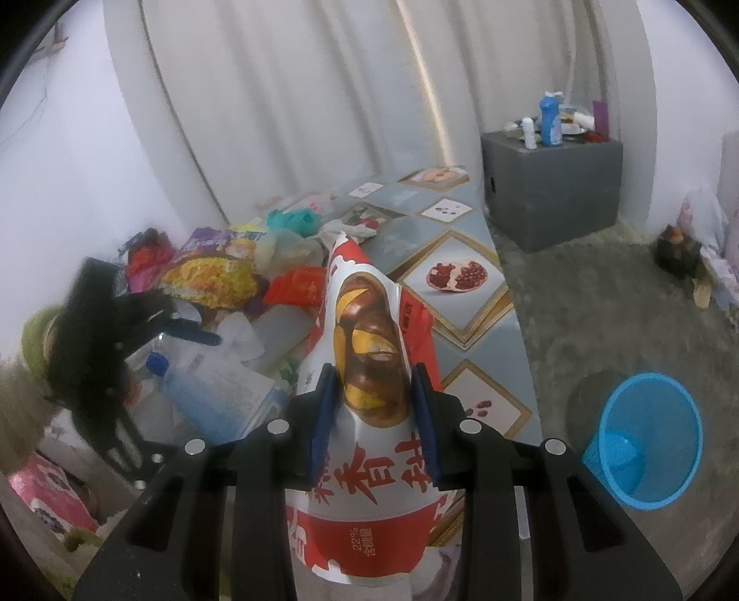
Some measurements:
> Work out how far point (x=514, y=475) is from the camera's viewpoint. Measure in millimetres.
Maybe 63 millimetres.
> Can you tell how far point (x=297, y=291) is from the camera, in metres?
The depth is 0.298 metres.
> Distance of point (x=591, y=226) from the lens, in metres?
I'd say 0.901 metres.
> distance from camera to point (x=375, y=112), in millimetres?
It's 994 millimetres away.
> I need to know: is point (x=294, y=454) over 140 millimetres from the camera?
nope
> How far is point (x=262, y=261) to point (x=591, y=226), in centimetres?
Estimated: 121.2 centimetres.
